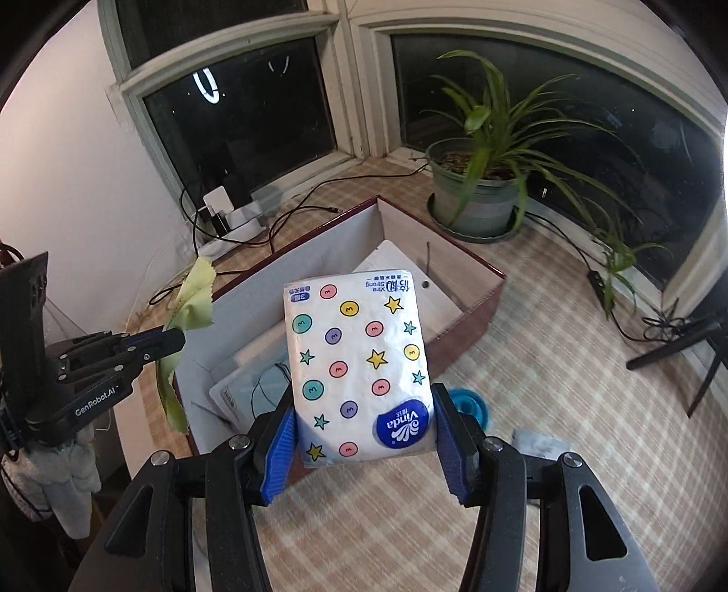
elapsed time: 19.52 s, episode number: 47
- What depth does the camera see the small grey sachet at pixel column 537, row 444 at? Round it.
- Roughly 9 in from the viewpoint.
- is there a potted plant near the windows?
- yes, there is
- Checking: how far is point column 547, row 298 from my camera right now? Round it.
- 13 in from the camera.
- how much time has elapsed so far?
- 19.52 s have elapsed so far.
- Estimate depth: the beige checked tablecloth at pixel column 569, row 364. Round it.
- Its depth is about 11 in.
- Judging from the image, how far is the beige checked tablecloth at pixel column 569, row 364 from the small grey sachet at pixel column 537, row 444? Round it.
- Best guess: 4 in.
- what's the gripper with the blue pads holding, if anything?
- a white vinda tissue pack
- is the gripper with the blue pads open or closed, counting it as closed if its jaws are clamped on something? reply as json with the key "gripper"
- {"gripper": "closed"}
